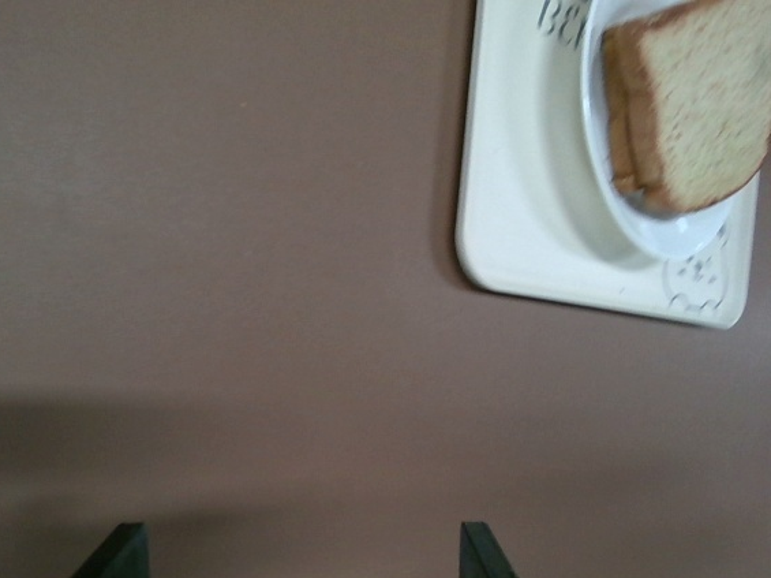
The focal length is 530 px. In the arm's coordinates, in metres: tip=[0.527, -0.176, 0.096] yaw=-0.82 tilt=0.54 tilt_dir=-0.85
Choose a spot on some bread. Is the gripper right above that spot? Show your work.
Bread: pixel (696, 118)
Going straight down, the gripper lands at: (210, 452)
Error right in the picture: about 0.342 m
Error up in the picture: about 0.186 m
Picture right, in the arm's axes = (cos(yaw), sin(yaw)) = (cos(-0.82), sin(-0.82)) = (0.682, -0.731)
Picture up, in the arm's axes = (-sin(yaw), cos(yaw)) = (0.731, 0.682)
Move = error right * picture right + error up * picture up = 0.342 * (0.682, -0.731) + 0.186 * (0.731, 0.682) = (0.369, -0.123) m
Goal = tip + move = (0.527, -0.176) + (0.369, -0.123) = (0.896, -0.299) m
Distance to move = sqrt(0.369^2 + (-0.123)^2) = 0.389 m
Lined up (within 0.02 m)? 0.389 >= 0.02, so no
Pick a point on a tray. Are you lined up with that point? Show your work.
Tray: pixel (517, 205)
Going straight down, the gripper lands at: (210, 452)
Error right in the picture: about 0.212 m
Error up in the picture: about 0.124 m
Picture right, in the arm's axes = (cos(yaw), sin(yaw)) = (cos(-0.82), sin(-0.82)) = (0.682, -0.731)
Picture up, in the arm's axes = (-sin(yaw), cos(yaw)) = (0.731, 0.682)
Move = error right * picture right + error up * picture up = 0.212 * (0.682, -0.731) + 0.124 * (0.731, 0.682) = (0.235, -0.070) m
Goal = tip + move = (0.527, -0.176) + (0.235, -0.070) = (0.762, -0.246) m
Distance to move = sqrt(0.235^2 + (-0.070)^2) = 0.245 m
Lined up (within 0.02 m)? 0.245 >= 0.02, so no
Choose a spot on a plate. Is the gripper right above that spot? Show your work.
Plate: pixel (661, 230)
Going straight down, the gripper lands at: (210, 452)
Error right in the picture: about 0.375 m
Error up in the picture: about 0.113 m
Picture right, in the arm's axes = (cos(yaw), sin(yaw)) = (cos(-0.82), sin(-0.82)) = (0.682, -0.731)
Picture up, in the arm's axes = (-sin(yaw), cos(yaw)) = (0.731, 0.682)
Move = error right * picture right + error up * picture up = 0.375 * (0.682, -0.731) + 0.113 * (0.731, 0.682) = (0.338, -0.197) m
Goal = tip + move = (0.527, -0.176) + (0.338, -0.197) = (0.865, -0.373) m
Distance to move = sqrt(0.338^2 + (-0.197)^2) = 0.391 m
Lined up (within 0.02 m)? 0.391 >= 0.02, so no
